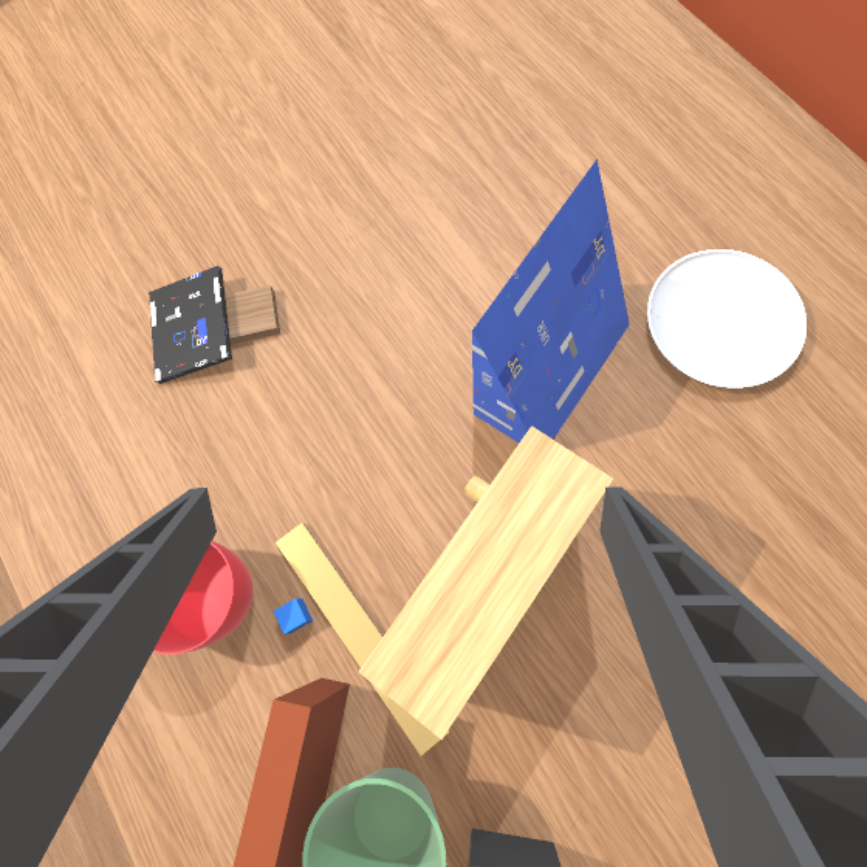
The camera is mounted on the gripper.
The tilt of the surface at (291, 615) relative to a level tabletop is 1 degree.
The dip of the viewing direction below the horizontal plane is 73 degrees.
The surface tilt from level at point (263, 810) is 0 degrees.
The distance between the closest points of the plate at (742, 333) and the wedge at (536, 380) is 1.6 cm.
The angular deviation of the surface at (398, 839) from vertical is 90 degrees.
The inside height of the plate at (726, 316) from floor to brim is 1.0 cm.
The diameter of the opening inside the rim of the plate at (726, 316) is 12.7 cm.
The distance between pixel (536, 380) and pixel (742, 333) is 21.1 cm.
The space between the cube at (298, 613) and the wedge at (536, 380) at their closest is 20.9 cm.
